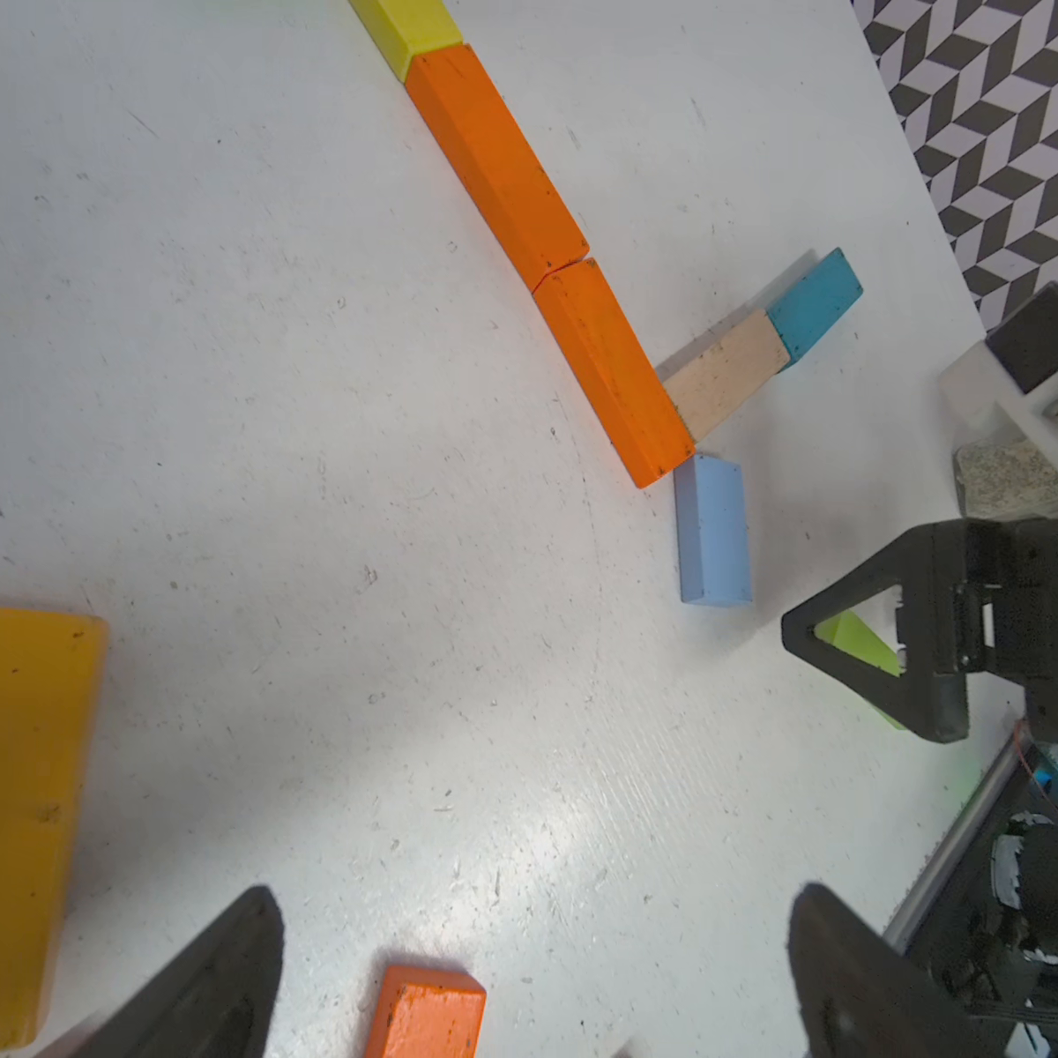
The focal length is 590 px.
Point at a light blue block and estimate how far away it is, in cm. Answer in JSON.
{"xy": [715, 567], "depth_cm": 25.7}
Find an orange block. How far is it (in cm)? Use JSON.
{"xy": [450, 85], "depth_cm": 23.0}
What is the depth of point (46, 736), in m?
0.141
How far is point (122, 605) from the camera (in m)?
0.163
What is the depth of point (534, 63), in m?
0.276
